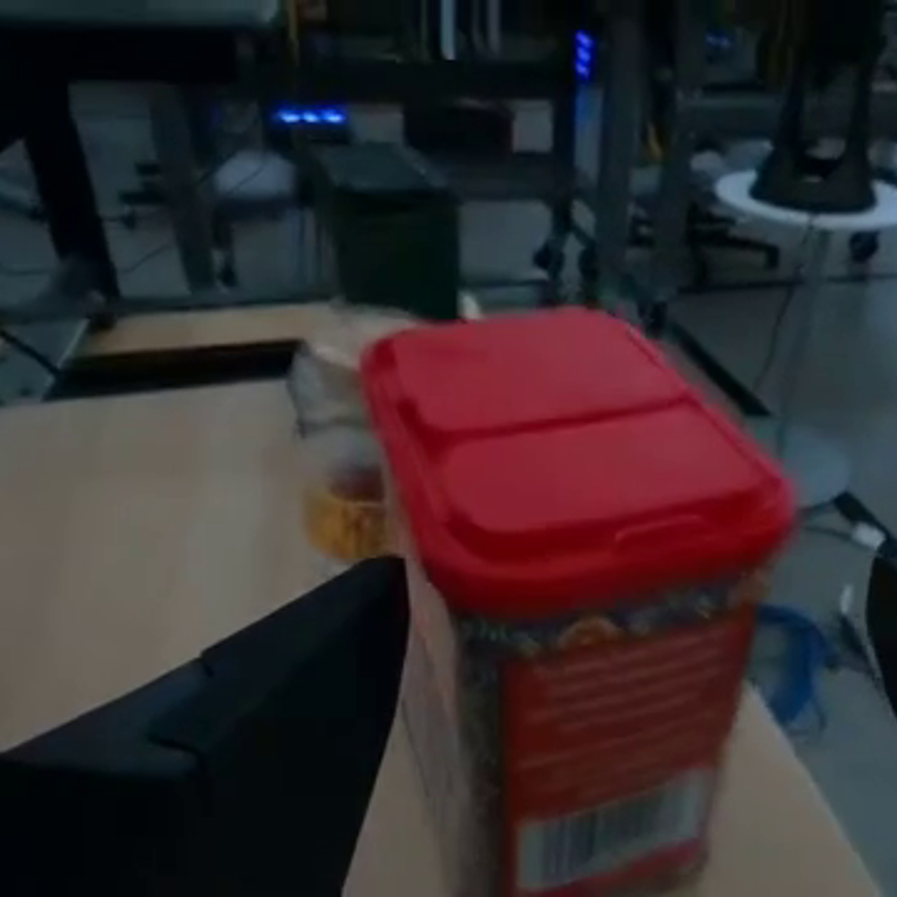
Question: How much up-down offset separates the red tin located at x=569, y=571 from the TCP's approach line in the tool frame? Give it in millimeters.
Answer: up: 13 millimeters

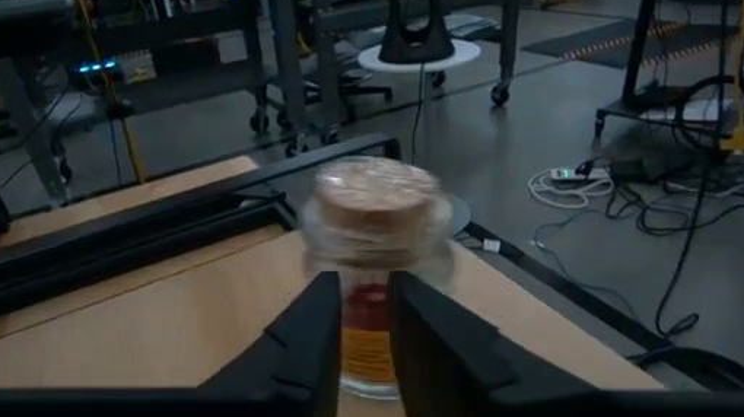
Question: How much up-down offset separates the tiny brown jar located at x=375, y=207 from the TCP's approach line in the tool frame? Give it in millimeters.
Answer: up: 20 millimeters

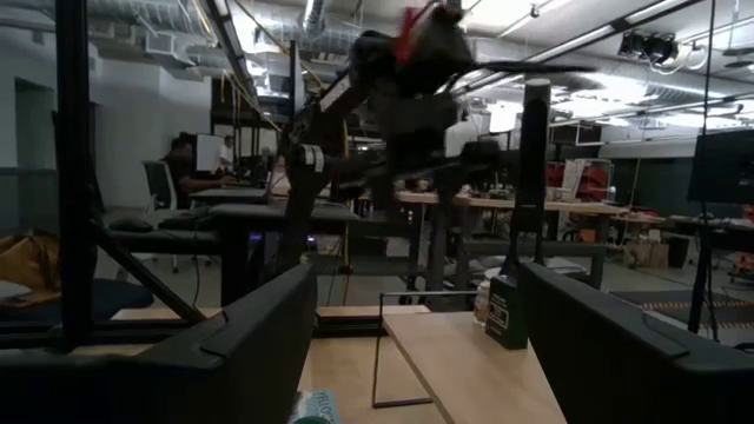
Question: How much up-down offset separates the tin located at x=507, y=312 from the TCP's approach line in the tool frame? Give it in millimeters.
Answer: down: 225 millimeters

